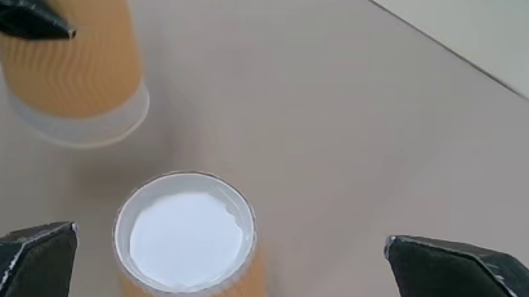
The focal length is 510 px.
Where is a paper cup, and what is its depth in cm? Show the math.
Position in the image: (191, 261)
Opposite edges: (122, 287), (262, 270)
Apparent size = sqrt((262 - 122)**2 + (287 - 270)**2) = 141 px
Physical size ~ 5.4 cm
Distance = focal length * physical size / apparent size = 510 * 5.4 / 141 = 19.5 cm
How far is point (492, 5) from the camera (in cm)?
37.6
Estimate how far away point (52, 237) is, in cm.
8.7
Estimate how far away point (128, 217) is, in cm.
19.3
